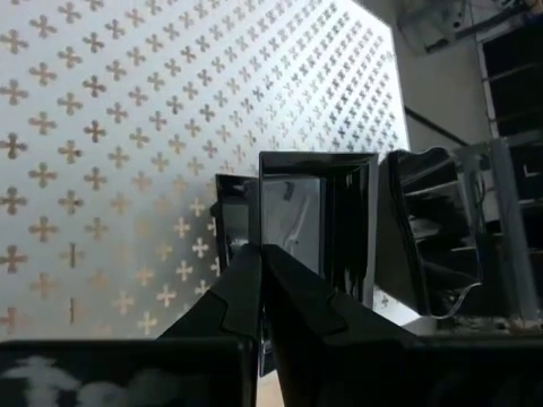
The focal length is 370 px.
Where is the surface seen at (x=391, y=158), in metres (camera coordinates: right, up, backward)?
(0.059, 0.022, -0.190)

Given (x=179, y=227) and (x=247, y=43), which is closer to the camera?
(x=179, y=227)

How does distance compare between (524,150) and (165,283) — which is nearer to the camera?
(165,283)

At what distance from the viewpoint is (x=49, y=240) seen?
0.329ft

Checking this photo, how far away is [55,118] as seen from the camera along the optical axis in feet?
0.351

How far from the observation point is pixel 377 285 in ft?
0.710

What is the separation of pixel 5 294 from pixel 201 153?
0.084m

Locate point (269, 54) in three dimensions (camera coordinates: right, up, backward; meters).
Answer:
(-0.001, 0.077, -0.191)

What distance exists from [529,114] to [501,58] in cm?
66.4

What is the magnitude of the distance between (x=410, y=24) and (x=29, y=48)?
137.95 inches

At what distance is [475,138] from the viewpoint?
12.781 feet

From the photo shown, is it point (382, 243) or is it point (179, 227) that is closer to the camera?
point (179, 227)

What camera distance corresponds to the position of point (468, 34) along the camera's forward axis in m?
3.278

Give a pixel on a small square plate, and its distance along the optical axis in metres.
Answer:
(309, 226), 0.131 metres

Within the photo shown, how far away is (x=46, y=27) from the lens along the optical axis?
4.28 inches

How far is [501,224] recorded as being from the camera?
2.565m

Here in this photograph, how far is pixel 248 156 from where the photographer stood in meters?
0.168

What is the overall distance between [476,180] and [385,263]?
2970 millimetres
